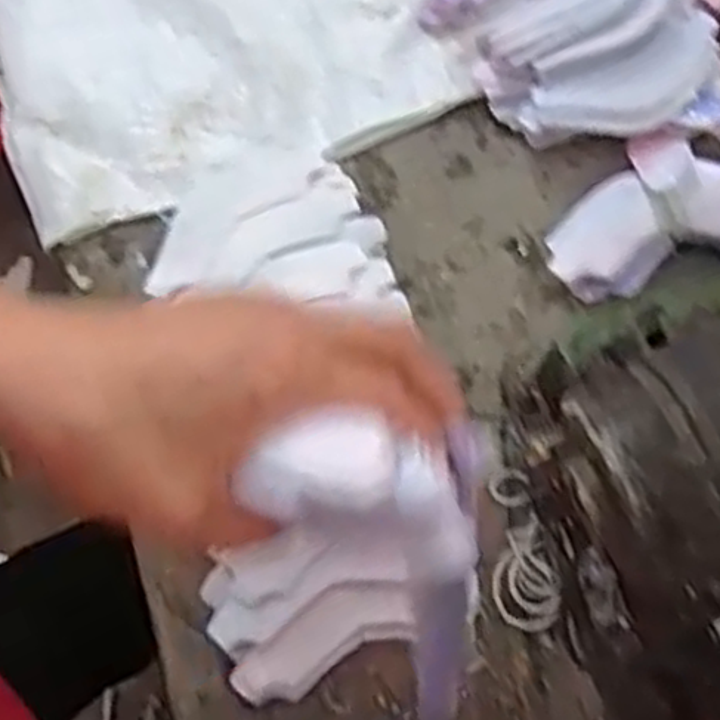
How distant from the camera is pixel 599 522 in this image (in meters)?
0.391

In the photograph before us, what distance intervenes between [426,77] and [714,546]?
315 mm

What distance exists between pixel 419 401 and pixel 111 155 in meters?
0.317

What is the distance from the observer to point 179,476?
28.7cm

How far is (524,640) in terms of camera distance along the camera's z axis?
19.83 inches

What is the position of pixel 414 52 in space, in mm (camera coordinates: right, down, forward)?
(31, -176, 575)

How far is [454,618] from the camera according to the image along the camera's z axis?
1.681ft

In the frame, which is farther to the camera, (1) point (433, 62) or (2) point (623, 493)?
(1) point (433, 62)

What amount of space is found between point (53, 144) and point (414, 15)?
0.216 m

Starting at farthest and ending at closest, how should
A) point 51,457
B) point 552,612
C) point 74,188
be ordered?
point 74,188
point 552,612
point 51,457

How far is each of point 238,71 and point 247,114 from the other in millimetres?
26

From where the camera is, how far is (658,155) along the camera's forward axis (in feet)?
1.784

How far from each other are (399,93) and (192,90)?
11.6 cm

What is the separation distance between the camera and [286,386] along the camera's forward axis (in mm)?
289

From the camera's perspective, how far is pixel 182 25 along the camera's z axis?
1.911ft

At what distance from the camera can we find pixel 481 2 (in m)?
0.573

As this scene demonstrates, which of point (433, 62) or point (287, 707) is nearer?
point (287, 707)

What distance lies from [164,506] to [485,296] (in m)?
0.296

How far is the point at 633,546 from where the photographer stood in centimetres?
38.3

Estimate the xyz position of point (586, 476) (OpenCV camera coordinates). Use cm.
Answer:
(8.7, 4.5, 39.6)

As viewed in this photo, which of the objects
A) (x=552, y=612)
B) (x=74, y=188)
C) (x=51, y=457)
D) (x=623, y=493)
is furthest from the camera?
(x=74, y=188)

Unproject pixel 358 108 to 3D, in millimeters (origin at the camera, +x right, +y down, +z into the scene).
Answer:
(-1, -141, 568)

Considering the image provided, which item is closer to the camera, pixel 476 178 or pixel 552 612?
pixel 552 612
